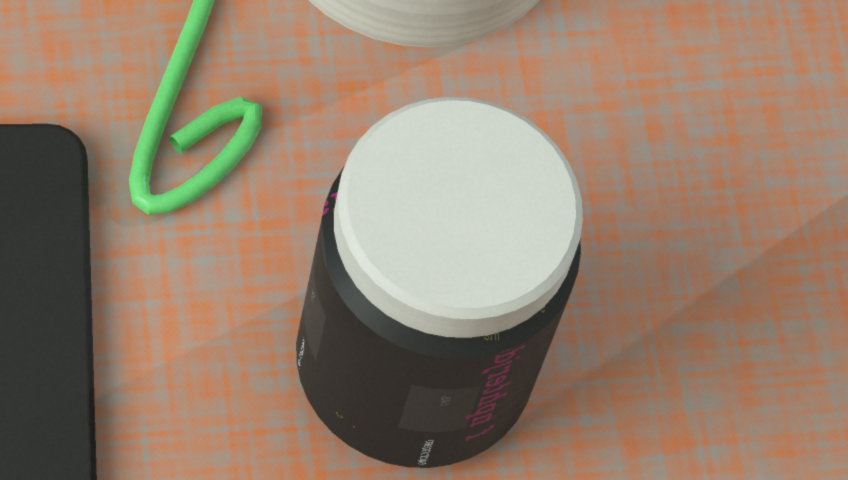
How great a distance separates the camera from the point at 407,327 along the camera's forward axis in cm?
73.7

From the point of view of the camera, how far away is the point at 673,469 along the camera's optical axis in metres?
0.820

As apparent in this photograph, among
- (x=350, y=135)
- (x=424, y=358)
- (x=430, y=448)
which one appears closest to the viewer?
(x=424, y=358)

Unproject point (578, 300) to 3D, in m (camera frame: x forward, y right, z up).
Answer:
(0.838, 0.042, -0.017)

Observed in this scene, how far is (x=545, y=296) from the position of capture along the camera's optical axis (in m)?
0.733

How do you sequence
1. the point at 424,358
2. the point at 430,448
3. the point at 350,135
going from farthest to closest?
the point at 350,135, the point at 430,448, the point at 424,358

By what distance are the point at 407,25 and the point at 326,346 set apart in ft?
0.401

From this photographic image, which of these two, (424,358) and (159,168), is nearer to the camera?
(424,358)

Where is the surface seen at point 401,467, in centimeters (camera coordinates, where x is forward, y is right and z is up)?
(81.1, -0.6, -6.0)

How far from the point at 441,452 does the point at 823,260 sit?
130mm

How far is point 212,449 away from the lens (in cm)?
80.7

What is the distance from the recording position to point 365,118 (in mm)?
854

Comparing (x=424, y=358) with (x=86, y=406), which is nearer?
(x=424, y=358)

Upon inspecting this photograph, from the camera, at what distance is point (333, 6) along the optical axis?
861mm

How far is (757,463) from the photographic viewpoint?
0.824 metres

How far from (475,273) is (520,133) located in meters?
0.040

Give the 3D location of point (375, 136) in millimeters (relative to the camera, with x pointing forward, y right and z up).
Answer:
(740, -12, 25)

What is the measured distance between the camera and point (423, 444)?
0.790 meters

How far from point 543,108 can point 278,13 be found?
8.0cm

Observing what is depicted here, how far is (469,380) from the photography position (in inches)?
29.65

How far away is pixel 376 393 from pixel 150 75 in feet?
0.443

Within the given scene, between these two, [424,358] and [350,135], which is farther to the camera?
[350,135]

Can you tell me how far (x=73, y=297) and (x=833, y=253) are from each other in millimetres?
212
